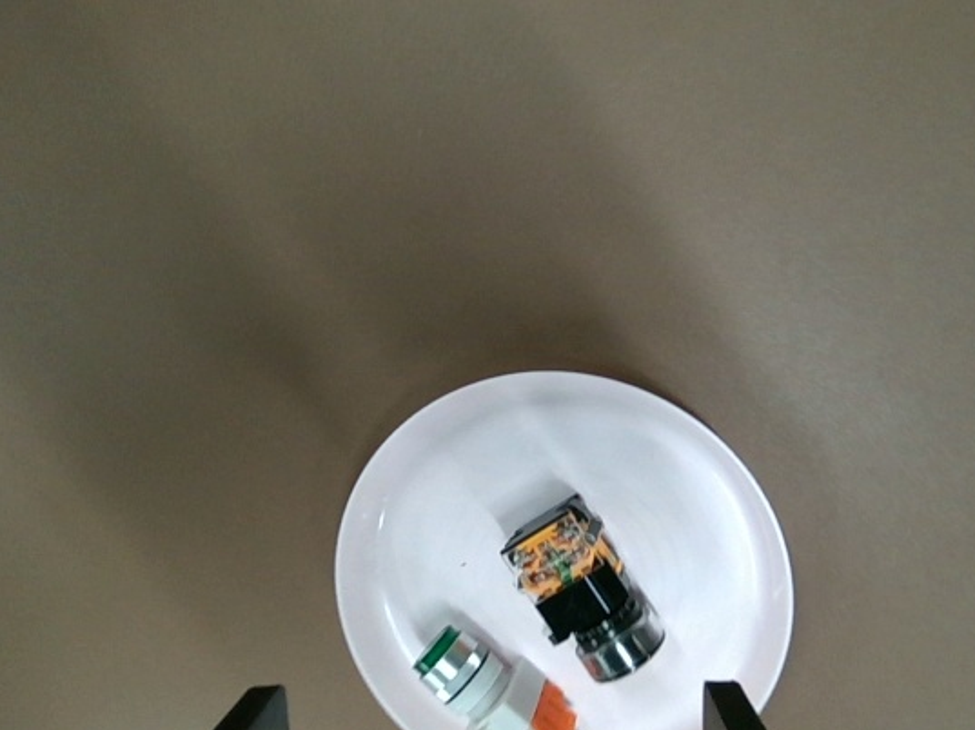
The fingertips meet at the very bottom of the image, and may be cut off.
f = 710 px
* **camera-to-plate at 514,443 distance:** 27.9 cm
* **pre-approach end effector alignment for the plate at 514,443:** Right: 0.1 cm; up: 4.4 cm
